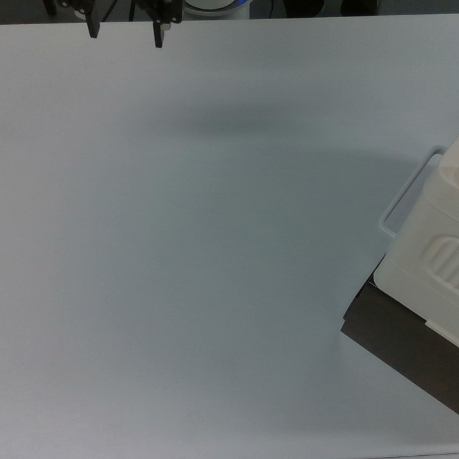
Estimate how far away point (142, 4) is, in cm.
60.2
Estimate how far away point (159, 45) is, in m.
0.662
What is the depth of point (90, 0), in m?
0.605
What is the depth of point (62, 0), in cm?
61.4
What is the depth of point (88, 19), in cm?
63.7
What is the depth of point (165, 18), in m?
0.629
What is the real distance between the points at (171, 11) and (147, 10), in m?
0.025
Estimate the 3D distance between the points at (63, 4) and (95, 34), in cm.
5.1
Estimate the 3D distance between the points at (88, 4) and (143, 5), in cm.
6.4
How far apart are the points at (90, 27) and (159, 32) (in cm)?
7.9
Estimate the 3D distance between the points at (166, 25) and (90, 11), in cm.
8.4
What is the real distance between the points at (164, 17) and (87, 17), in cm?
8.8
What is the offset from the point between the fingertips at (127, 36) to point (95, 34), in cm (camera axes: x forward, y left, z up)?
-0.9, 3.5, -0.1
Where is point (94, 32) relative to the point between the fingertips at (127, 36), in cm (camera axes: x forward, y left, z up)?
-1.0, 3.5, 0.1
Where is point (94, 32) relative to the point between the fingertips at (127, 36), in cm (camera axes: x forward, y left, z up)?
-1.3, 3.5, -0.1
